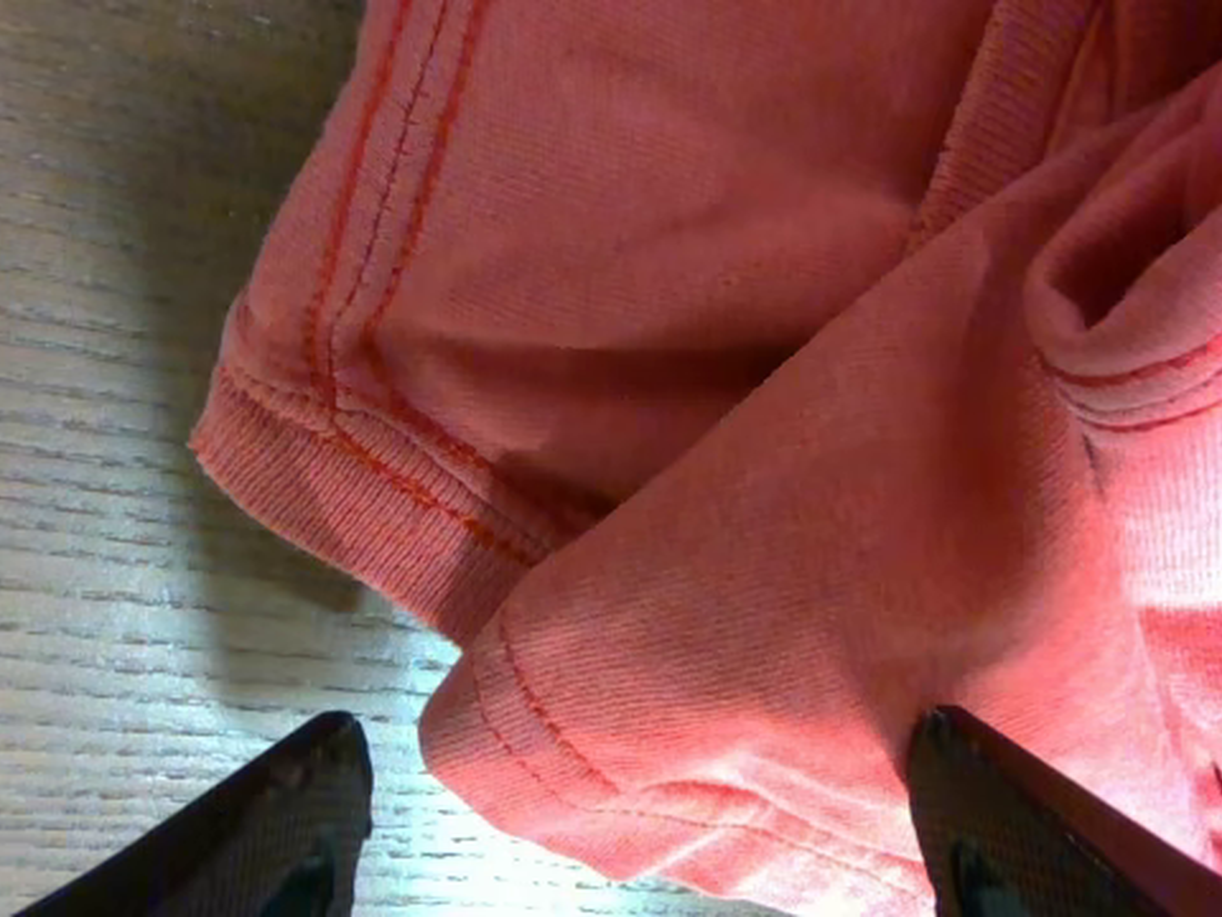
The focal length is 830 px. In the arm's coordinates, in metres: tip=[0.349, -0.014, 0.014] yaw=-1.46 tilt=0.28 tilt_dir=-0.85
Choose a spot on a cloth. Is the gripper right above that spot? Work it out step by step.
Cloth: pixel (836, 347)
Where the gripper would land: (634, 752)
Gap right in the image ~ 0.023 m
Gap up in the image ~ 0.046 m
Image right, in the arm's axes = (cos(yaw), sin(yaw)) = (cos(-1.46), sin(-1.46)) = (0.111, -0.994)
Image up, in the arm's axes = (-sin(yaw), cos(yaw)) = (0.994, 0.111)
Move = gap right * image right + gap up * image up = 0.023 * (0.111, -0.994) + 0.046 * (0.994, 0.111) = (0.048, -0.018) m
New position = tip + move = (0.349, -0.014) + (0.048, -0.018) = (0.397, -0.032) m
Length of the move = sqrt(0.048**2 + (-0.018)**2) = 0.051 m
Lined up (within 0.02 m)? 0.051 >= 0.02, so no
